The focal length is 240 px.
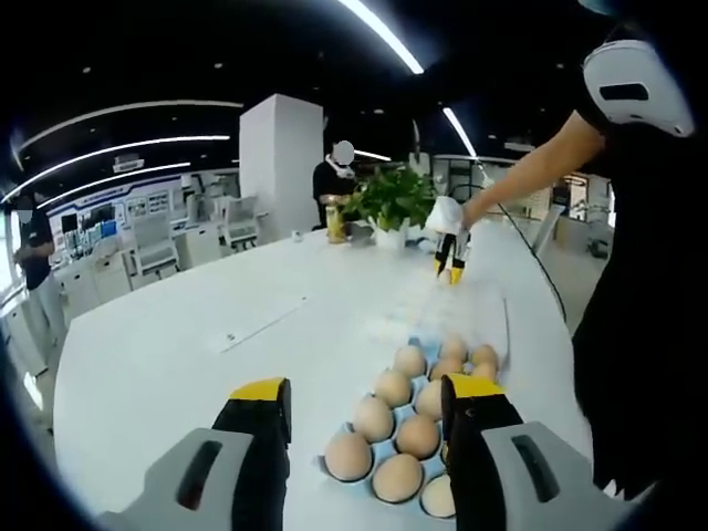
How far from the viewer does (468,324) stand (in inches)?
14.19

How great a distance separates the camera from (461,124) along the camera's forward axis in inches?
135.66

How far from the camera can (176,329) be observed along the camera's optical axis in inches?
14.89

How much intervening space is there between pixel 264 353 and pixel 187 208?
3032 mm

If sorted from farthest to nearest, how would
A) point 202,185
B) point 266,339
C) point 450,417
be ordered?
point 202,185
point 266,339
point 450,417

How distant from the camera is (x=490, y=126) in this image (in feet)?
11.083

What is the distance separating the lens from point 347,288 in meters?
0.578

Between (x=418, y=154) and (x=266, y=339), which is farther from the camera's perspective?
(x=418, y=154)

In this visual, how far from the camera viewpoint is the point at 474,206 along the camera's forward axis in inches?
16.89

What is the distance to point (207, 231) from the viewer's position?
6.631 feet

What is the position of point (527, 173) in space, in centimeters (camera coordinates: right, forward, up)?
(30.7, 32.5, 17.7)

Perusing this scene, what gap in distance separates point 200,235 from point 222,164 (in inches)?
128.28

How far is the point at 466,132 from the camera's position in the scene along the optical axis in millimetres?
3616

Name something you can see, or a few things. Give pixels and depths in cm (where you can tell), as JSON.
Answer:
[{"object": "white tray", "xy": [443, 315], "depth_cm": 39.0}, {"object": "person", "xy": [334, 183]}, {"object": "large white table", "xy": [199, 343], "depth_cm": 34.4}, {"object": "potted plant", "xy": [389, 199], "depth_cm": 76.5}, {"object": "yellow jar", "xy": [334, 222], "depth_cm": 98.6}, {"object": "blue egg tray", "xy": [424, 383], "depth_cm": 23.5}]

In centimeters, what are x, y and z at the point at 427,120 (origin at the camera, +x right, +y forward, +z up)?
(123.0, 355.3, 273.5)

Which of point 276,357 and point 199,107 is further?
point 199,107

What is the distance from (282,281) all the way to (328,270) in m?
0.142

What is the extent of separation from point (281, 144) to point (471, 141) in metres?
3.592
